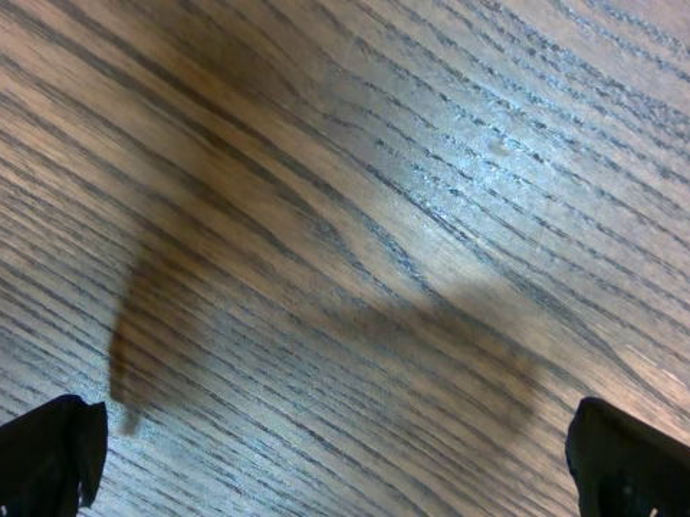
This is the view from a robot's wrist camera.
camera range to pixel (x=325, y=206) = 9 cm.
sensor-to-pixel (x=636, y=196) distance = 9 cm.
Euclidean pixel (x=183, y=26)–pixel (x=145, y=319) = 6 cm.
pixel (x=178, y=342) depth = 10 cm.
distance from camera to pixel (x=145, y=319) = 10 cm.
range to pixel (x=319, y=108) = 9 cm.
